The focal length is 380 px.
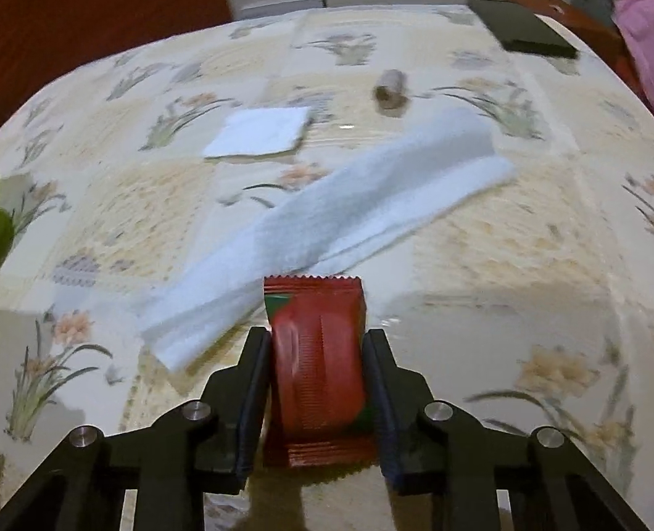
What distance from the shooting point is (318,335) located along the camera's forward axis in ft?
0.393

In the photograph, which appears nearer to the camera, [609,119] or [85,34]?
[609,119]

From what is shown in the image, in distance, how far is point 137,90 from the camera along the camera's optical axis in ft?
1.031

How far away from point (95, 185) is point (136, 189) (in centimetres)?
4.4

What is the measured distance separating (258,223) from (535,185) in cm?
13.8

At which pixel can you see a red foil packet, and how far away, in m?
(317, 364), 0.113 m

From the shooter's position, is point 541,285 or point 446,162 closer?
point 541,285

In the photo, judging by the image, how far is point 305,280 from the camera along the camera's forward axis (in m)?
0.139

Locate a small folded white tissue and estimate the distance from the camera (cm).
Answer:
[261,131], 21.7 cm

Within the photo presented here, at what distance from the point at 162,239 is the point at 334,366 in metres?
0.120

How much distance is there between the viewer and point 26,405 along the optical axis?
0.434 ft

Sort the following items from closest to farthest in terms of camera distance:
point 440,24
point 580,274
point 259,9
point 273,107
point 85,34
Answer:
point 580,274 → point 273,107 → point 440,24 → point 85,34 → point 259,9

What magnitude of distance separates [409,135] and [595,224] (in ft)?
0.344

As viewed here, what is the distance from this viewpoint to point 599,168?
17.1 centimetres

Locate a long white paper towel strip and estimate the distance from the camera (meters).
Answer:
[332, 216], 0.167 meters

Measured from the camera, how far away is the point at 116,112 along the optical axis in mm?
291

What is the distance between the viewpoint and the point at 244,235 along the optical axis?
0.161 meters

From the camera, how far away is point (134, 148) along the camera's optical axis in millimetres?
243

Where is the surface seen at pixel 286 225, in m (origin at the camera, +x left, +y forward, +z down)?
(0.017, 0.163, -0.017)

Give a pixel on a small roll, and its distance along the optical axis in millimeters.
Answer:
(391, 91), 214 millimeters

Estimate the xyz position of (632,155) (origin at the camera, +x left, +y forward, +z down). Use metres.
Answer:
(-0.193, 0.174, -0.065)
